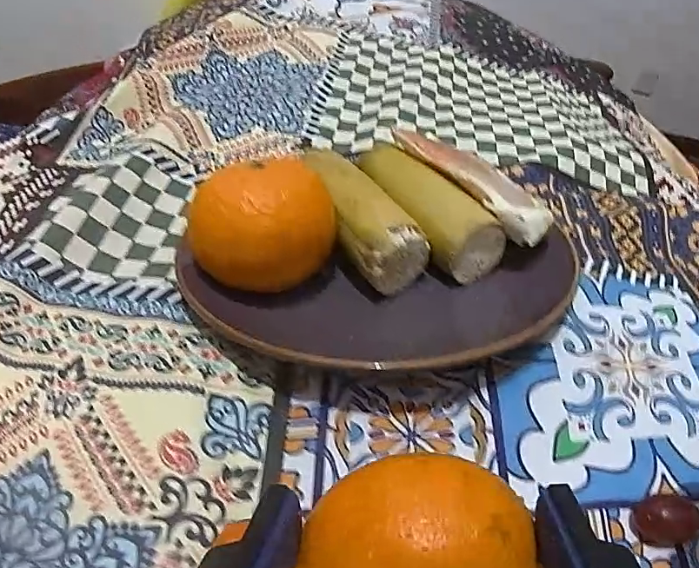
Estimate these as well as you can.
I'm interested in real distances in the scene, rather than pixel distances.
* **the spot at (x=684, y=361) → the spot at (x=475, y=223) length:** 12 centimetres.
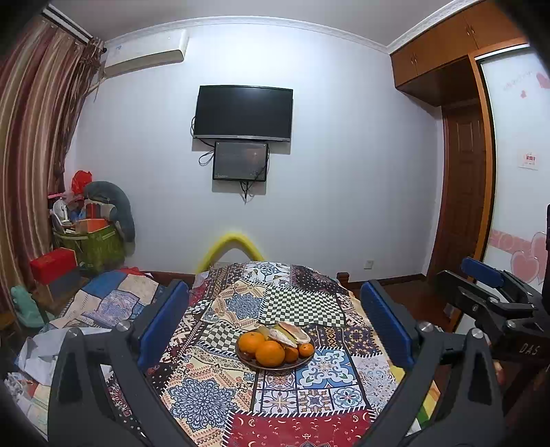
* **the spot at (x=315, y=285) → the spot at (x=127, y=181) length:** 163 centimetres.
